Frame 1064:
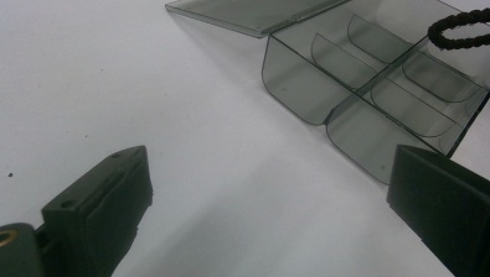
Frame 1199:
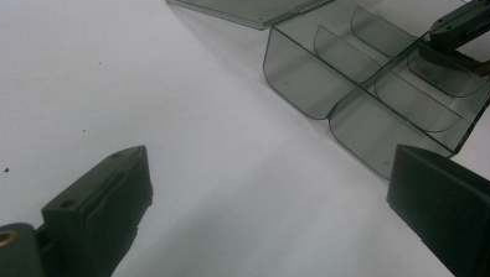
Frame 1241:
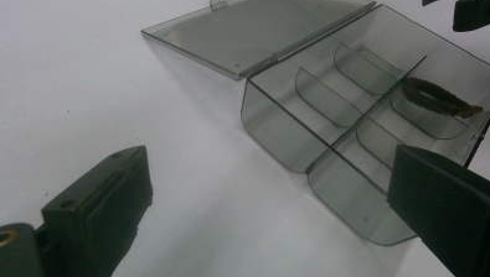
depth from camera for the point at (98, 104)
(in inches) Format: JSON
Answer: {"answer_in": 7.4}
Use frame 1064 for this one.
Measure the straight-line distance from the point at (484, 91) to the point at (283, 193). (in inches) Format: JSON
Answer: {"answer_in": 6.2}
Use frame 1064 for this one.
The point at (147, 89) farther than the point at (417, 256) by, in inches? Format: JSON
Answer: {"answer_in": 1.7}
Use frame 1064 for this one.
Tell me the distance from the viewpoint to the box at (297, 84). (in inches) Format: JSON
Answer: {"answer_in": 7.0}
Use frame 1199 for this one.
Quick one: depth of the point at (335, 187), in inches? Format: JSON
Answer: {"answer_in": 6.3}
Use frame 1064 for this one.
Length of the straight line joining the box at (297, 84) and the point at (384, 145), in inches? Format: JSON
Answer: {"answer_in": 2.5}
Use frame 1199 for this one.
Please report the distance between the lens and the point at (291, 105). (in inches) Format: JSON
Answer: {"answer_in": 7.6}
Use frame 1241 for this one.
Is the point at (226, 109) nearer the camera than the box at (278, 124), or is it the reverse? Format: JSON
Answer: {"answer": "box at (278, 124)"}
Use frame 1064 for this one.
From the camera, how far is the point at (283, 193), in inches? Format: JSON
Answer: {"answer_in": 6.2}
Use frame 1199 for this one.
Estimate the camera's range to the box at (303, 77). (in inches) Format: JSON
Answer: {"answer_in": 6.7}
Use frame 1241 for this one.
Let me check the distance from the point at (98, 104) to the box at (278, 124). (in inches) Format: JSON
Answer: {"answer_in": 5.0}
